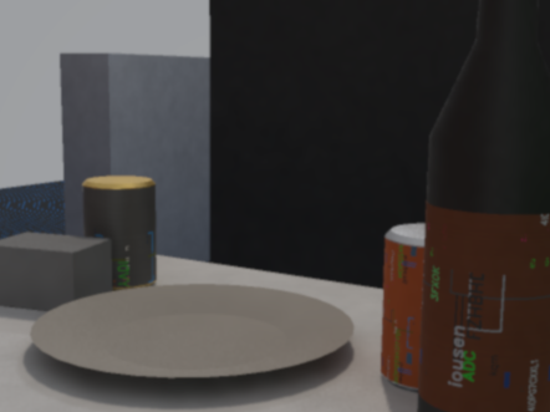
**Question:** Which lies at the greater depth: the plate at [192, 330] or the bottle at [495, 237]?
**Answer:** Farther: the plate

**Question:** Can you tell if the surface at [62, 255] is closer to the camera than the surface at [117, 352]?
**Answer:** Nope

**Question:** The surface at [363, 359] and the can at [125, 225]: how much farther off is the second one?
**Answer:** That's about 18.7 centimetres.

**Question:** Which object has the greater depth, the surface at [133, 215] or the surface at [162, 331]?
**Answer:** Probably the surface at [133, 215].

